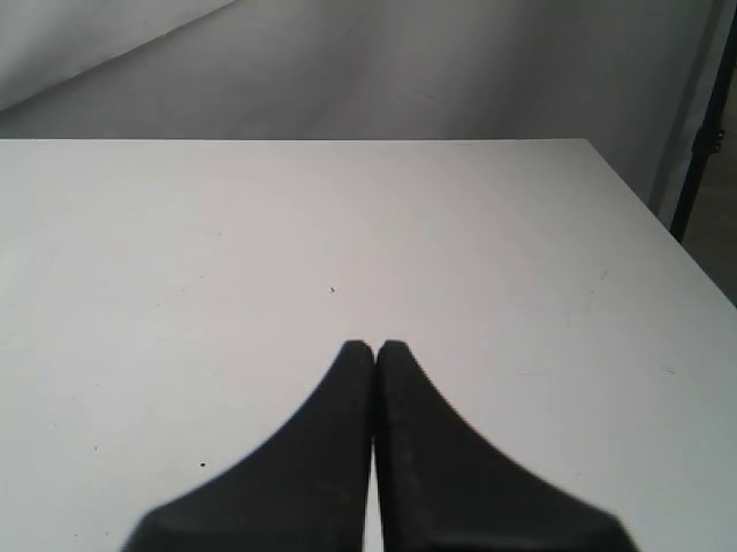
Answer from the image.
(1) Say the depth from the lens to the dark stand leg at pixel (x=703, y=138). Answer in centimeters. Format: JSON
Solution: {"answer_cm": 90.8}
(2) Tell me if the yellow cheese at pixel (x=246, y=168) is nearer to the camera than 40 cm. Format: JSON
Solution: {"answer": null}
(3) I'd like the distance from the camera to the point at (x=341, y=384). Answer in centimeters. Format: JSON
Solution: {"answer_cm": 9.5}
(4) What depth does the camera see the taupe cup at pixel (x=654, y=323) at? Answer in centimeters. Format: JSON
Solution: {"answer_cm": null}
